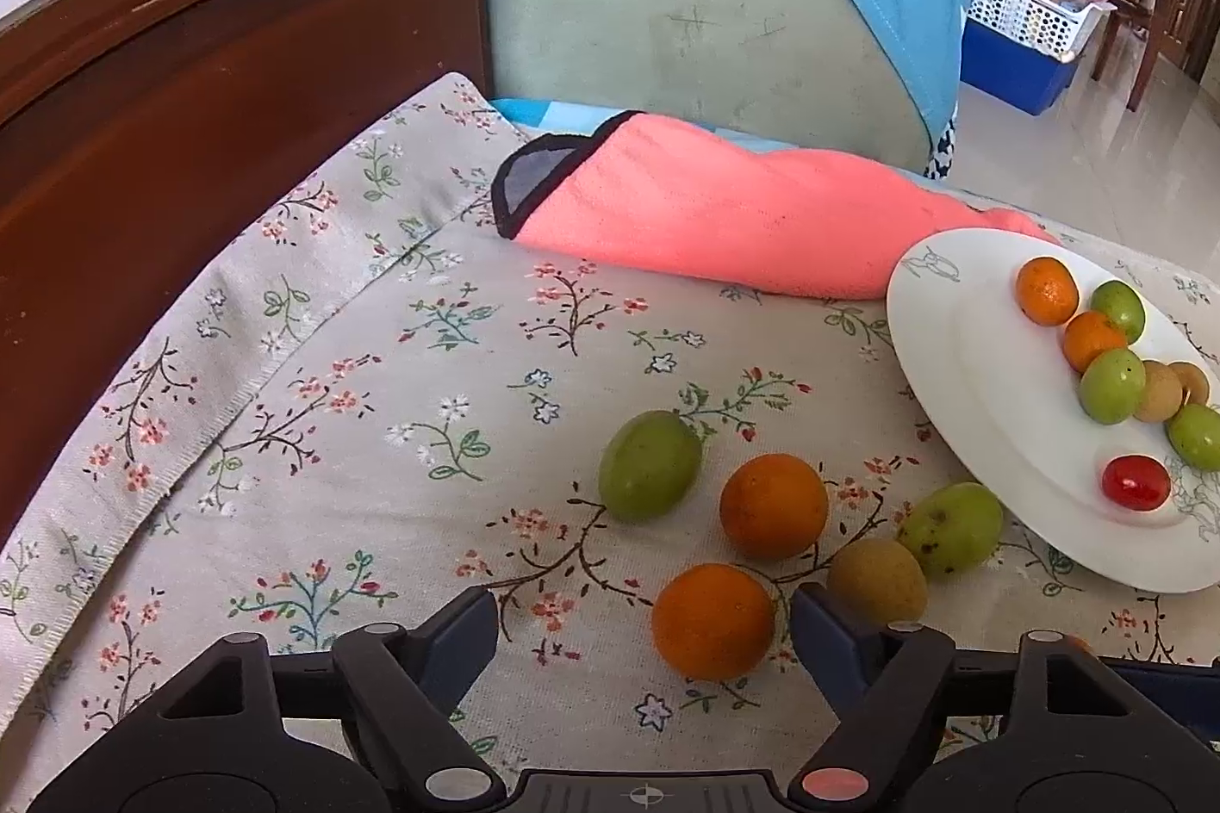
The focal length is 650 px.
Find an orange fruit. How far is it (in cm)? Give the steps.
Position in the image: (712, 618)
Endpoints: (651, 621), (773, 621)
Apparent span = 773 - 651 = 122 px
Physical span ~ 3.1 cm
Depth = focal length * physical span / apparent span = 650 * 3.1 / 122 = 16.5 cm
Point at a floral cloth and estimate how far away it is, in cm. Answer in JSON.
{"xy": [377, 408], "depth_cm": 22.3}
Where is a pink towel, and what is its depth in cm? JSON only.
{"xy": [650, 194], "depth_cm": 27.1}
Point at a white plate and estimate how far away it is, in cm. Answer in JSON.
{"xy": [990, 377], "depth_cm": 23.6}
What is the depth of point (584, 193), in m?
0.26
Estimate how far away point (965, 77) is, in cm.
138.9
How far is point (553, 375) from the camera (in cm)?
23.2
